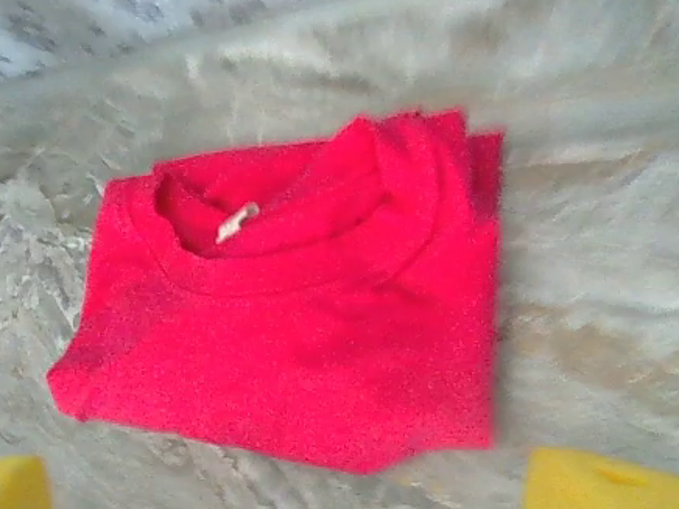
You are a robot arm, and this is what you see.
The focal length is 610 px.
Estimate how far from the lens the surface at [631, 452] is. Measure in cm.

Roughly 27.2 cm from the viewpoint.

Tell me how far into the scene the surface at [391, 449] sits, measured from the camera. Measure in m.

That's 0.290 m.

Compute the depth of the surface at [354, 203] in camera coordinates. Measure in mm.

Estimated at 306 mm.

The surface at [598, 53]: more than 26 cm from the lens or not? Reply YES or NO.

YES.

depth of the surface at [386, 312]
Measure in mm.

Around 296 mm.

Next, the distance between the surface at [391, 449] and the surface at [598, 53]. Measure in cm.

approx 22.5 cm

